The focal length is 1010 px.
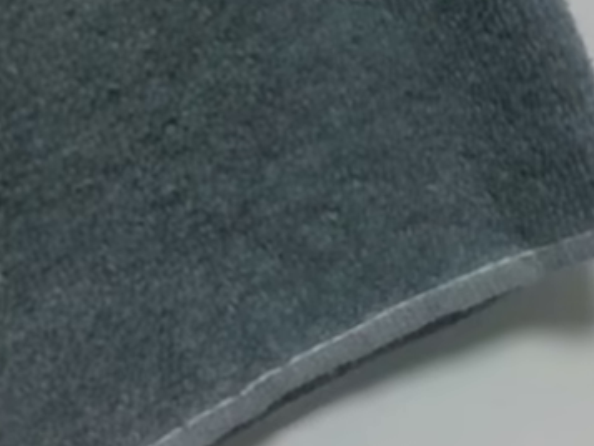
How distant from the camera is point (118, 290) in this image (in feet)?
0.58

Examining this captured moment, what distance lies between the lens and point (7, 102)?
0.566 ft

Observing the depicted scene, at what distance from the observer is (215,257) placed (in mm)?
180

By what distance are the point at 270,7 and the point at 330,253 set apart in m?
0.04

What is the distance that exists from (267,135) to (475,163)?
0.04m

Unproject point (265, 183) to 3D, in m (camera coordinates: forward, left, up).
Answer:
(0.181, 0.006, 0.007)

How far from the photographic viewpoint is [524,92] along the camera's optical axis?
17.3cm

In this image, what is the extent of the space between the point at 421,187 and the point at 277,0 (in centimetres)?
4.2

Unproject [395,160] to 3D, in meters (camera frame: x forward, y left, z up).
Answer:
(0.182, -0.018, 0.011)

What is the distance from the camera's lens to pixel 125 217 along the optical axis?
0.580 ft

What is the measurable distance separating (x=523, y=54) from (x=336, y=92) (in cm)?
3.3

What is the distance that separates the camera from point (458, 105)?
0.18 metres

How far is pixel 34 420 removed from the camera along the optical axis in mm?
173

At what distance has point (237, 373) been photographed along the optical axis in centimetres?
18.1

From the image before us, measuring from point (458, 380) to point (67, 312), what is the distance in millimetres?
75

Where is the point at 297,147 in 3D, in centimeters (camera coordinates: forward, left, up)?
(18.0, 0.0, 1.3)

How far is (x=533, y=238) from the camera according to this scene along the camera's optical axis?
0.18 m
